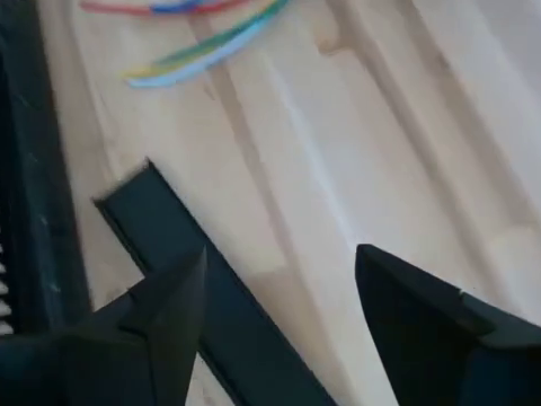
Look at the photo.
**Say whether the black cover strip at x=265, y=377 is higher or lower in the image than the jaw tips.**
Lower.

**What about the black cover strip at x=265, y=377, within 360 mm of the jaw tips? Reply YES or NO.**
YES.

